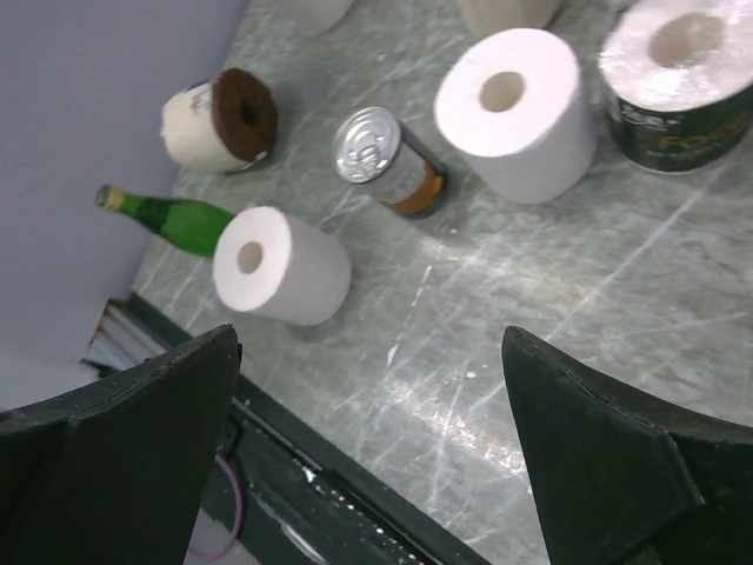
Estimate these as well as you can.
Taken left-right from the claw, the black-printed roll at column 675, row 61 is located nineteen centimetres right.
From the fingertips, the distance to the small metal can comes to twenty-eight centimetres.
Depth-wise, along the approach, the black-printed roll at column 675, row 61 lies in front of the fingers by twenty-one centimetres.
